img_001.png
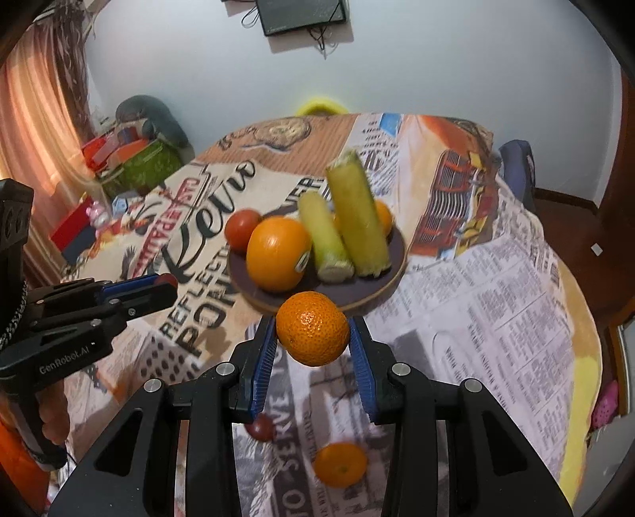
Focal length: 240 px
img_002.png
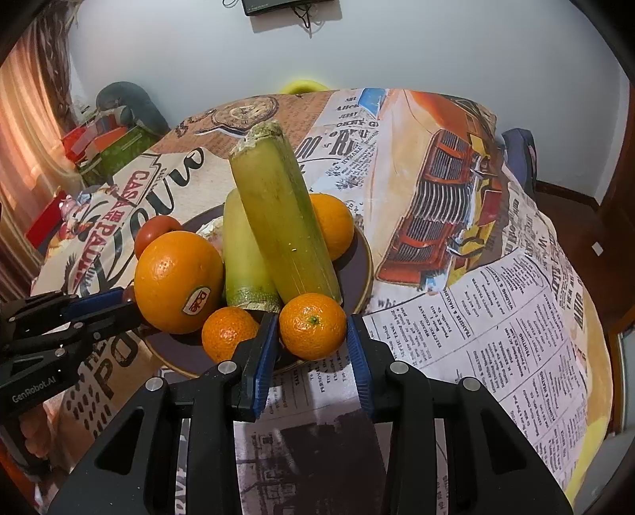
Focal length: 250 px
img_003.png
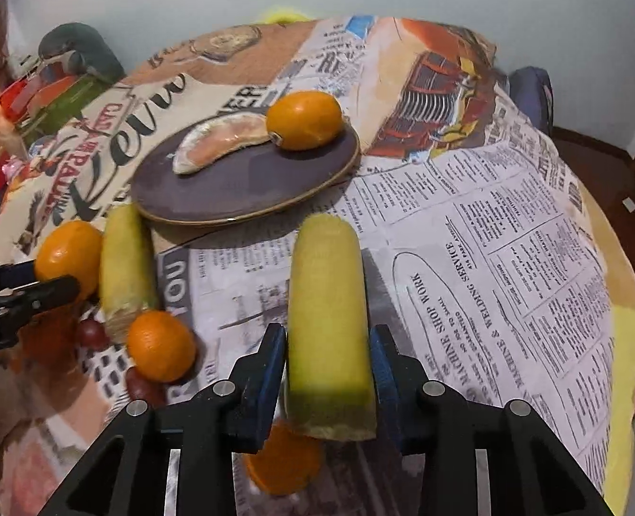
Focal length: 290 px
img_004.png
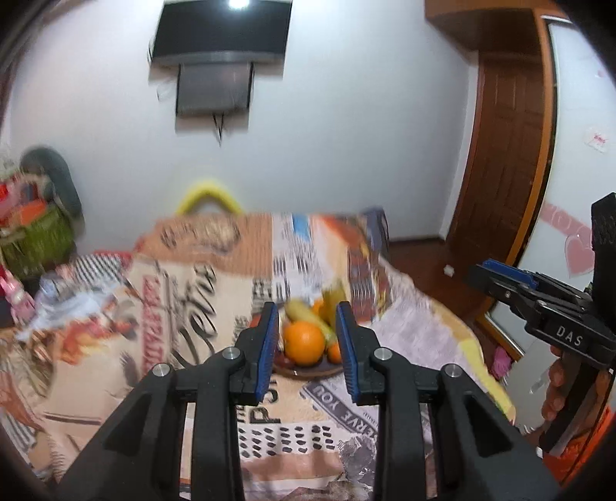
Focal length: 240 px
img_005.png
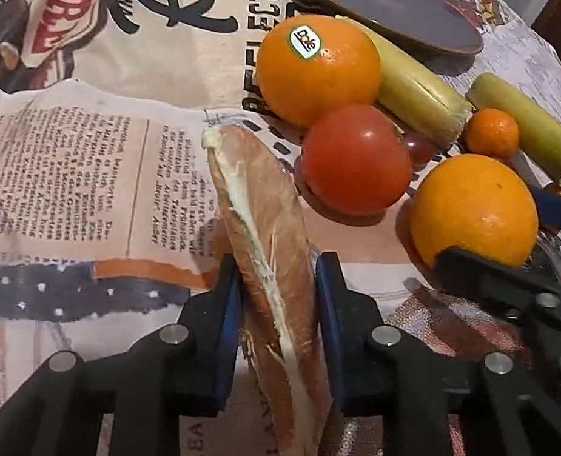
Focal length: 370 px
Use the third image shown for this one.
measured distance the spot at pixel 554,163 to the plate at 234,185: 285 mm
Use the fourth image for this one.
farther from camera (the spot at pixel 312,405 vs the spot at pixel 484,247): the spot at pixel 484,247
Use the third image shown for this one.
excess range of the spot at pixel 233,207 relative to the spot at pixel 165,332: 64 mm
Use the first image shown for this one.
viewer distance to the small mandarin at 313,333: 101 mm
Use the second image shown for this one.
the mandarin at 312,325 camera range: 106 mm
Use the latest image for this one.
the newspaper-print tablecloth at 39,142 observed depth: 142 mm
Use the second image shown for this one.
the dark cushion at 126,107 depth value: 892 mm
